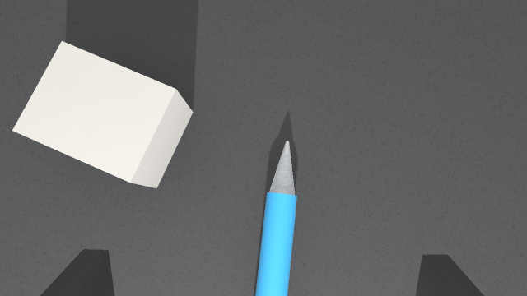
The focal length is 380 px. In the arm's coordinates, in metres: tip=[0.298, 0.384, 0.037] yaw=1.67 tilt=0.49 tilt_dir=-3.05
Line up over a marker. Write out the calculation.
Marker: at (277, 231)
Going straight down, the gripper lands at: (264, 252)
Offset right in the picture ≈ 0.007 m
Offset up in the picture ≈ 0.011 m
Picture right, in the arm's axes = (cos(yaw), sin(yaw)) = (cos(1.67), sin(1.67)) = (-0.099, 0.995)
Picture up, in the arm's axes = (-sin(yaw), cos(yaw)) = (-0.995, -0.099)
Move = offset right × picture right + offset up × picture up = 0.007 × (-0.099, 0.995) + 0.011 × (-0.995, -0.099) = (-0.012, 0.006) m
Target = tip + move = (0.298, 0.384) + (-0.012, 0.006) = (0.286, 0.390) m
Distance to move = √((-0.012)² + 0.006²) = 0.013 m
Lined up before moving (within 0.02 m)? 0.013 < 0.02, so yes
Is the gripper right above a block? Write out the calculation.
Block: at (105, 116)
Going straight down, the gripper lands at: (264, 252)
Offset right in the picture ≈ -0.077 m
Offset up in the picture ≈ 0.066 m
Picture right, in the arm's axes = (cos(yaw), sin(yaw)) = (cos(1.67), sin(1.67)) = (-0.099, 0.995)
Picture up, in the arm's axes = (-sin(yaw), cos(yaw)) = (-0.995, -0.099)
Move = offset right × picture right + offset up × picture up = -0.077 × (-0.099, 0.995) + 0.066 × (-0.995, -0.099) = (-0.058, -0.083) m
Target = tip + move = (0.298, 0.384) + (-0.058, -0.083) = (0.240, 0.301) m
Distance to move = √((-0.058)² + (-0.083)²) = 0.101 m
Lined up (within 0.02 m)? 0.101 ≥ 0.02, so no
